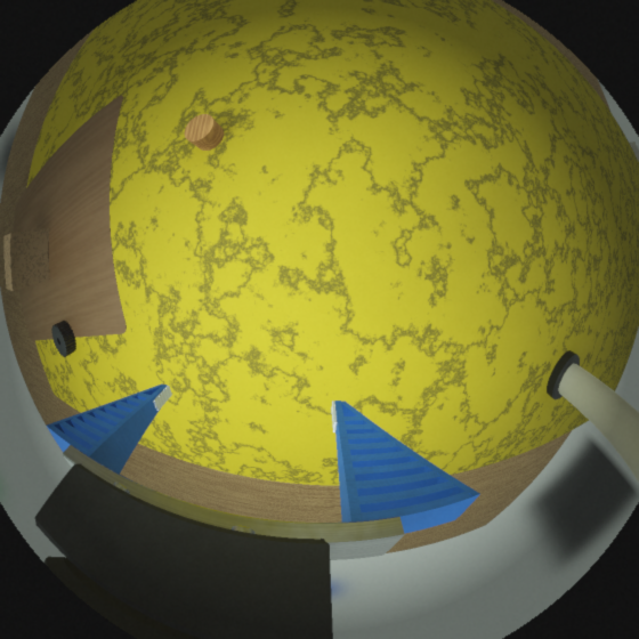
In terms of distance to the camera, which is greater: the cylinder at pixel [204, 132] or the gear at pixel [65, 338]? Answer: The gear
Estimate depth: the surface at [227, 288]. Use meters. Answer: 0.193 m
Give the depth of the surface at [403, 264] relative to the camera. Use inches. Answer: 7.4 in
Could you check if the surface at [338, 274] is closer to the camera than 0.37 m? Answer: Yes
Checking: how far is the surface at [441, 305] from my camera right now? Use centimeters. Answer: 19.9 cm
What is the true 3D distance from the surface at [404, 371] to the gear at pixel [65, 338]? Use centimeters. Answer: 47.2 cm
